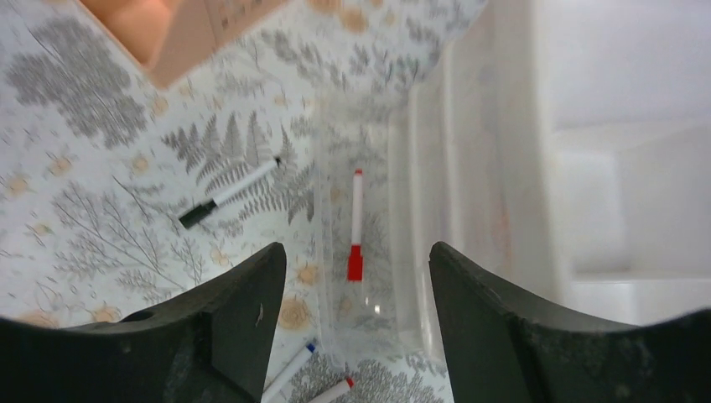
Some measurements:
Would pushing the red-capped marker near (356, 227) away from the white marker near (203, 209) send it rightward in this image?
yes
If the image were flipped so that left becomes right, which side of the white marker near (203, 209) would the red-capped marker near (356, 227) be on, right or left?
left
